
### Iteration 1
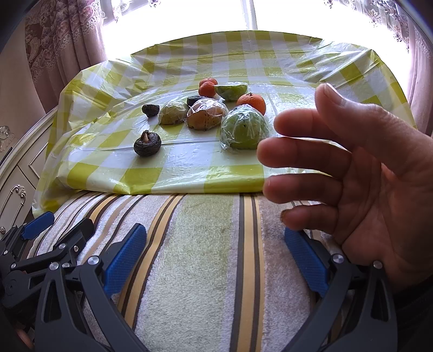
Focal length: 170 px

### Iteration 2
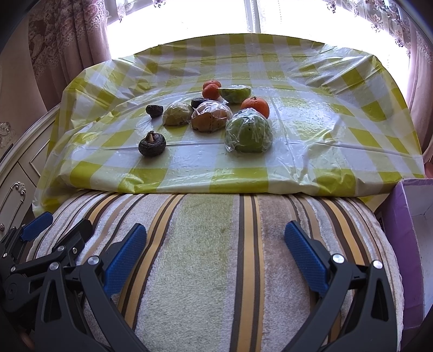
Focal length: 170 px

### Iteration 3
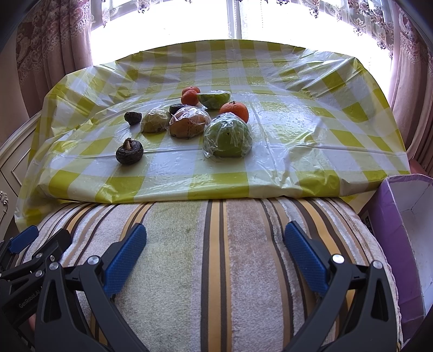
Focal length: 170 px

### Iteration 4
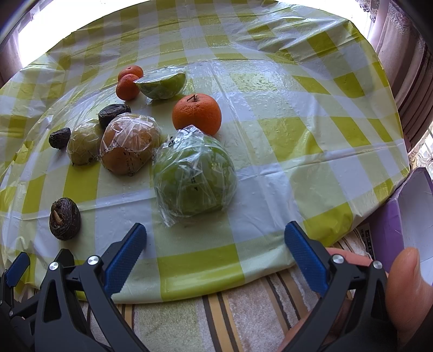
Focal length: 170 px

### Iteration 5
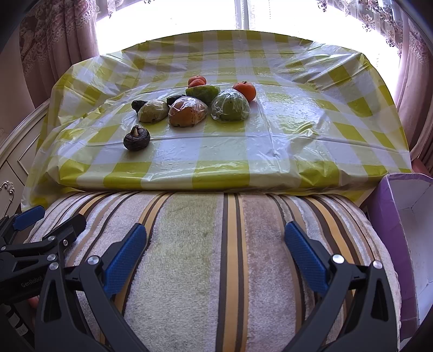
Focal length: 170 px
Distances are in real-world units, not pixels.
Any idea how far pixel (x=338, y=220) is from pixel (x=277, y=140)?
0.125 m
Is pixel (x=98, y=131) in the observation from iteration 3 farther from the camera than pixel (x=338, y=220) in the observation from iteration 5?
Yes
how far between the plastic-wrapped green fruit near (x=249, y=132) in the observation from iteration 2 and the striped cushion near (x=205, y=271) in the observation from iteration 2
0.150 m
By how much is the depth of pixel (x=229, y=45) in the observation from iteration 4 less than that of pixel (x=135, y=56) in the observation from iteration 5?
0.186 m
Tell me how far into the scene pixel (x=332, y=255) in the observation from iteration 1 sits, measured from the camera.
0.063 m
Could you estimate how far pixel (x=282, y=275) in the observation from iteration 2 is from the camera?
0.088 m
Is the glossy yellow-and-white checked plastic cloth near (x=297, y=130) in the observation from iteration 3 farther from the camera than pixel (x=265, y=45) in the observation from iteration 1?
No
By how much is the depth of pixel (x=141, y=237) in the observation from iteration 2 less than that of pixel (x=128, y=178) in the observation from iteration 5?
0.068 m
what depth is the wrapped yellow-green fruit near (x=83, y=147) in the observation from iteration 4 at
0.131 m
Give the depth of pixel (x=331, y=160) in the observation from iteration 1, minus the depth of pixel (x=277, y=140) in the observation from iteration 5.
-0.123 m
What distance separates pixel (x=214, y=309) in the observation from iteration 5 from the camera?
0.072 m
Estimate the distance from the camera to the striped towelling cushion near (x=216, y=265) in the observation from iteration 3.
0.097 m
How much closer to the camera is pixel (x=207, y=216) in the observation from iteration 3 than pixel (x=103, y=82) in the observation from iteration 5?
0.260 m
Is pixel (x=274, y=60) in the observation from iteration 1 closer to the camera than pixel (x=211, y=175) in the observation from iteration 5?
No
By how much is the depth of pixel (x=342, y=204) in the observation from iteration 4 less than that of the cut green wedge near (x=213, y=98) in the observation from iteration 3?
0.155 m
